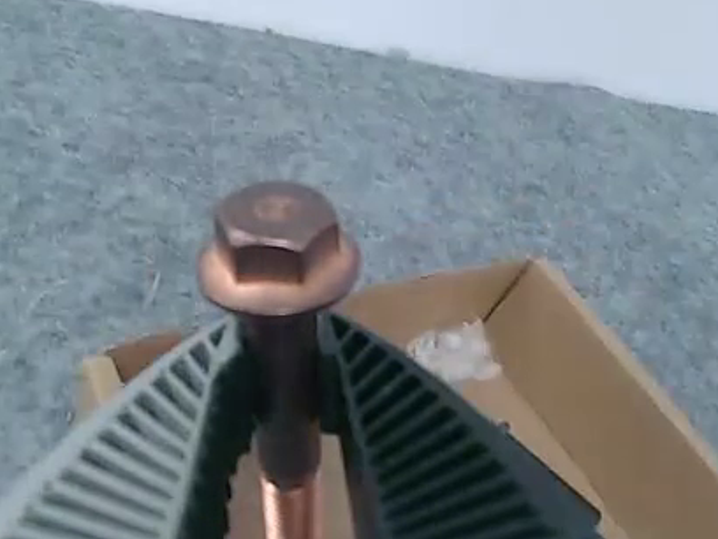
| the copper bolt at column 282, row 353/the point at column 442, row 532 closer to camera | the point at column 442, row 532 |
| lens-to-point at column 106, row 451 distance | 4 in |
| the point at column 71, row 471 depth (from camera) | 4 in |
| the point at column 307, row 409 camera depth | 5 in |
